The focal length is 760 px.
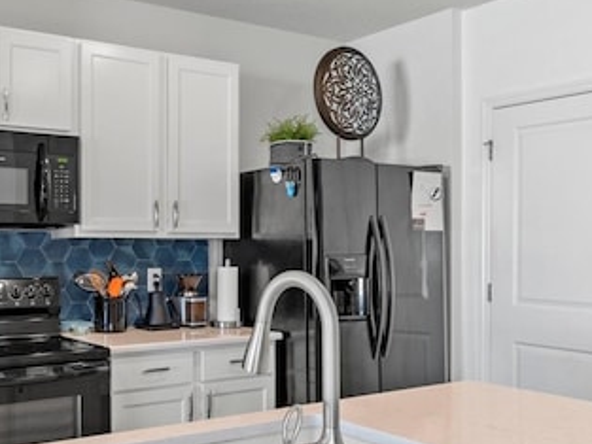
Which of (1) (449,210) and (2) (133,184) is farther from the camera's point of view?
(1) (449,210)

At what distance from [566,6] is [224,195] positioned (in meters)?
1.87

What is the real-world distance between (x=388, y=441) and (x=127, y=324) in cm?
241

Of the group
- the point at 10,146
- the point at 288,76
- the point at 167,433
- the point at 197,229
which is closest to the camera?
the point at 167,433

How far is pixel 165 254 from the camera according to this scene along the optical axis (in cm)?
398

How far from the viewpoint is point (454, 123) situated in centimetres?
429

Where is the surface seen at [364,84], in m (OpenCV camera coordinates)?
(0.36, -0.75, 4.28)

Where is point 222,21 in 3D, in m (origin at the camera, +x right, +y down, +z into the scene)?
(-0.42, -1.12, 4.32)

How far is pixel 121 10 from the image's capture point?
3.92 metres

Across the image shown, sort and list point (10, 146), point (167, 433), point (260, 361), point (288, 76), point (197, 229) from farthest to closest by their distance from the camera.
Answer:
point (288, 76)
point (197, 229)
point (10, 146)
point (167, 433)
point (260, 361)

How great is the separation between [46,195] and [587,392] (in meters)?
2.66

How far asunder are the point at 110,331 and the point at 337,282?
3.67 feet

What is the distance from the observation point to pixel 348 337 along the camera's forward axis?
3.74 metres

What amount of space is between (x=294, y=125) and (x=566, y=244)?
143 centimetres

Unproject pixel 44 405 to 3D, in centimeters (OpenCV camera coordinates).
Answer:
(-96, 70, 281)

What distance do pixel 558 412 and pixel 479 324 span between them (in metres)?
2.35

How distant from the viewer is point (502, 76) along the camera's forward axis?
415cm

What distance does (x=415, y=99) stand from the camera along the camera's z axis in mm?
4517

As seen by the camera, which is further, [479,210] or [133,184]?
[479,210]

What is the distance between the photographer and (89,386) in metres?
2.95

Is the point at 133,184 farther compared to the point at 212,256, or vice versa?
the point at 212,256

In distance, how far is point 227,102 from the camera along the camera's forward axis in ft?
12.7

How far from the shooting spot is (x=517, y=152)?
4.06 m
